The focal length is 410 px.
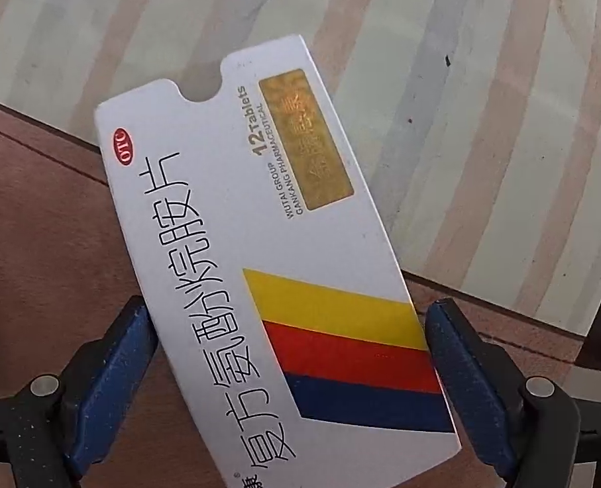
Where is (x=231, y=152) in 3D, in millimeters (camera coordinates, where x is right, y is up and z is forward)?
(-20, 26, 114)

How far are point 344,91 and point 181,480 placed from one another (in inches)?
6.83

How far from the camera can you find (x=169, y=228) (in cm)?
11.3

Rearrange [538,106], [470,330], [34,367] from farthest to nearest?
[34,367] → [538,106] → [470,330]

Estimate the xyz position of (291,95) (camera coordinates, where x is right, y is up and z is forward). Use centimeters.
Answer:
(-0.2, 4.4, 11.6)

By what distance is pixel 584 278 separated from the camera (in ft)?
0.44

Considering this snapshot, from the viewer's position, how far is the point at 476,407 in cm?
8.1

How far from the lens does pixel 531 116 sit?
0.12 metres

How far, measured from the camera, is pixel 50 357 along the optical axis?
0.15m

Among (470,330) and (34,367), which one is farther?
(34,367)

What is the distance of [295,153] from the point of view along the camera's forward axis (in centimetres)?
11.5

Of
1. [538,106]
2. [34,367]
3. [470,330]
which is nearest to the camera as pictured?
[470,330]

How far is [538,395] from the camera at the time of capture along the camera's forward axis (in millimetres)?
72

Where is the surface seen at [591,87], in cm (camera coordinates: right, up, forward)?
(11.5, 5.7, 12.1)

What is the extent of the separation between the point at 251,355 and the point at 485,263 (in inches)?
3.35

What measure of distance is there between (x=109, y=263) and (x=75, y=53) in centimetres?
8.3

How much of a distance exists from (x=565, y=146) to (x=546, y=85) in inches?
0.94

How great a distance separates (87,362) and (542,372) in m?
0.16

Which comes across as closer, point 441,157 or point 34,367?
point 441,157

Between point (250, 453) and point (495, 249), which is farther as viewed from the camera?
point (495, 249)

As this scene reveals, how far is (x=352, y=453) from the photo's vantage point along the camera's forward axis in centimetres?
11.1

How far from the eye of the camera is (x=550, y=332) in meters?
0.14
